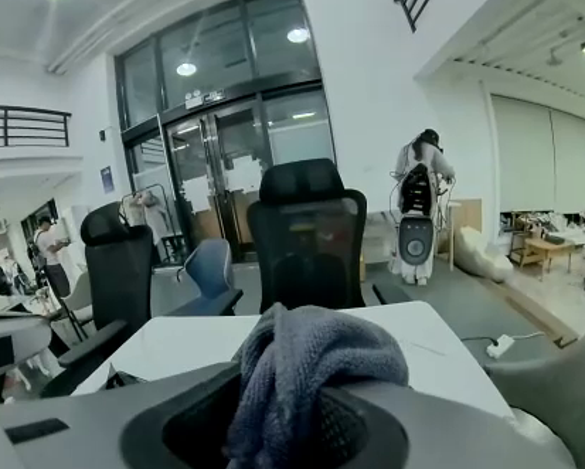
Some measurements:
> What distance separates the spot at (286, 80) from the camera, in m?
I'd say 2.73 m.
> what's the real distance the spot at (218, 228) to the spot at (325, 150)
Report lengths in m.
Roughly 2.00 m.
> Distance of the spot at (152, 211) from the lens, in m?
The spot at (152, 211) sits about 2.98 m away.
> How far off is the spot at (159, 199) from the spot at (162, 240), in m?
The distance is about 0.73 m.
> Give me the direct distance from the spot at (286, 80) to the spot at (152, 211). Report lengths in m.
About 2.81 m, straight-line.
